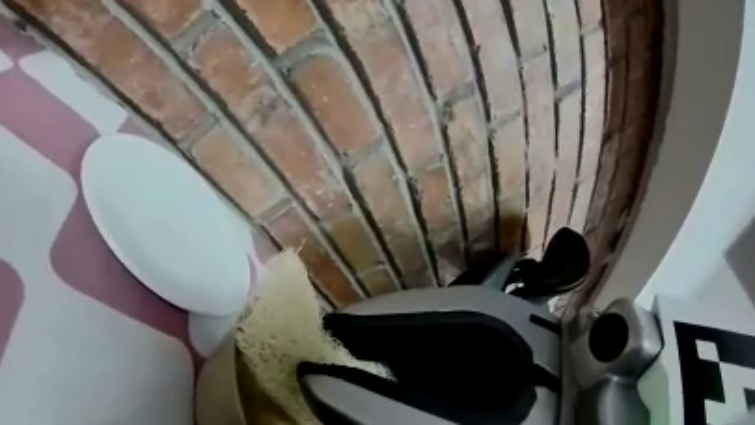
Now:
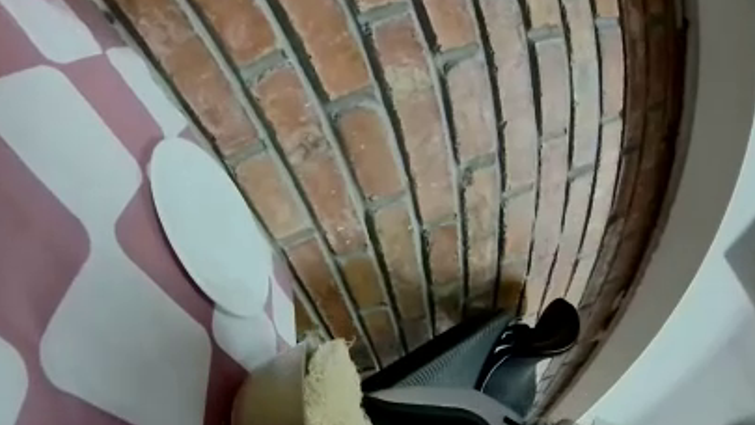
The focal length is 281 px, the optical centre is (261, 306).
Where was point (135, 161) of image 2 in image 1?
[67, 174]
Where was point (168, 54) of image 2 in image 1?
[90, 46]
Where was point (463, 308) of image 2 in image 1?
[465, 252]
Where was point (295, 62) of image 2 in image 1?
[230, 20]
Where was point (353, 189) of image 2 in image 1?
[324, 147]
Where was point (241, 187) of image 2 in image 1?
[201, 169]
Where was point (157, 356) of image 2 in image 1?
[125, 389]
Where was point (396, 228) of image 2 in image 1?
[379, 180]
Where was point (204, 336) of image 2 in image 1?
[181, 350]
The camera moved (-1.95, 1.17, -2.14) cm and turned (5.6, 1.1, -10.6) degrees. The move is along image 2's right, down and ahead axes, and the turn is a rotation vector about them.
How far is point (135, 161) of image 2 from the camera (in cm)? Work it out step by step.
In image 1: (67, 174)
Lens distortion: too large to triangulate
Depth by eye ≈ 16.6 cm
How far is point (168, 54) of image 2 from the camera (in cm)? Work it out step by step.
In image 1: (90, 46)
Lens distortion: too large to triangulate
Depth by eye ≈ 20.8 cm
